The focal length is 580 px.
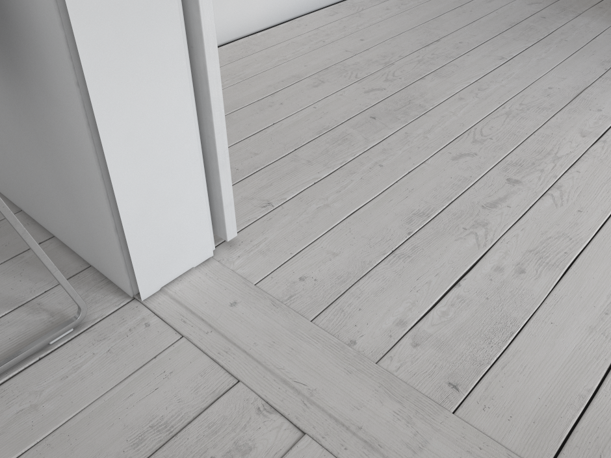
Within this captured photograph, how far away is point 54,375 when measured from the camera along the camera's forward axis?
1132mm

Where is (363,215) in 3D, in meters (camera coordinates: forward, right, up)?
(1.54, 0.15, 0.04)

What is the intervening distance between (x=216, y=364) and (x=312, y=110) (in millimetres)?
1145

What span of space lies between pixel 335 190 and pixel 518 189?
52 centimetres

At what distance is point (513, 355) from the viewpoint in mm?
1161

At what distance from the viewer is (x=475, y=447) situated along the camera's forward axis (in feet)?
3.28

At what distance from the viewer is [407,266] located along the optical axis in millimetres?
1378

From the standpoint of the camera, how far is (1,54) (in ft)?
3.78

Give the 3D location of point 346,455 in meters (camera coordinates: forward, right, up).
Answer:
(0.99, 0.07, -0.39)

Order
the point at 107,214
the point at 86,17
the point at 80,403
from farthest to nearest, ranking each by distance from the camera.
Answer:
the point at 107,214, the point at 80,403, the point at 86,17

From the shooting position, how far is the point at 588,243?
1.45 metres

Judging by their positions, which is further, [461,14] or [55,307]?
[461,14]

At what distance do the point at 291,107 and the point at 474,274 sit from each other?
3.26ft

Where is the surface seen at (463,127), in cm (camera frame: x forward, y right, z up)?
(192, 53, 34)

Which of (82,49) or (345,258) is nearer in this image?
(82,49)

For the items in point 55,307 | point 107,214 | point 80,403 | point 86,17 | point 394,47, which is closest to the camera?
point 86,17

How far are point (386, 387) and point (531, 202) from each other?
0.77 metres

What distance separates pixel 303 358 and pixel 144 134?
1.77 ft

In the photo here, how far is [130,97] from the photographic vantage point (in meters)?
1.05

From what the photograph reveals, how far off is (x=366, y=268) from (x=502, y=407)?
442mm

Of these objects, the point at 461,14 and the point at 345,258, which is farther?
the point at 461,14

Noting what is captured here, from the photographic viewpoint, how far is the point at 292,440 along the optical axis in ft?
3.35

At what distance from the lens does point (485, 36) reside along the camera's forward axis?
260cm
